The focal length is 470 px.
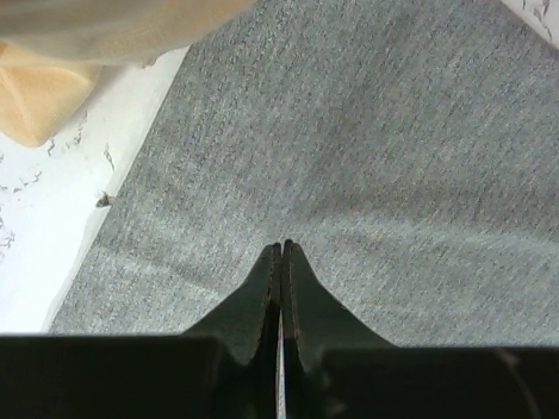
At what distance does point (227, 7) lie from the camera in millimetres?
109

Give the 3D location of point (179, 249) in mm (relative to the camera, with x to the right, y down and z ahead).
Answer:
(-38, 15, 178)

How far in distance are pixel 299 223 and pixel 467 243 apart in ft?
0.20

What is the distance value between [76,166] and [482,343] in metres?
0.17

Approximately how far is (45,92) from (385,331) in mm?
146

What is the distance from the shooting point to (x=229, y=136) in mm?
157

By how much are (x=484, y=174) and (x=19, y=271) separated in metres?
0.18

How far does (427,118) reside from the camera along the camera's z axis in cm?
14.7

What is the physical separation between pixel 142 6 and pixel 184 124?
5.6 centimetres

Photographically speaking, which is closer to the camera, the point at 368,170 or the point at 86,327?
the point at 368,170

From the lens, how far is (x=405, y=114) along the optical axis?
0.15m

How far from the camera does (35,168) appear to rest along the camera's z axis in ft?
0.56

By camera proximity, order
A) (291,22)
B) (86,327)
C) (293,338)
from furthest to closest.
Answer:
(86,327)
(291,22)
(293,338)

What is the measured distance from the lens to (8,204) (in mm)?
178

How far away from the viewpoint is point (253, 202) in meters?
0.17

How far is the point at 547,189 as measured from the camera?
6.00 inches

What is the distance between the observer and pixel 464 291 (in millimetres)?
173

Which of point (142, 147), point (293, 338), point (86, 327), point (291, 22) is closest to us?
point (293, 338)

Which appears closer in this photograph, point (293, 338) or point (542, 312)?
point (293, 338)

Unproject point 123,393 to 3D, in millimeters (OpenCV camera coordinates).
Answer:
(-11, 13, 32)

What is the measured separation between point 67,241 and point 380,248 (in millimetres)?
120

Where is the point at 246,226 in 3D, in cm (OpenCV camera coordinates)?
(-1.2, 0.6, 17.1)

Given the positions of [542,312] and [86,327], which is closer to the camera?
[542,312]
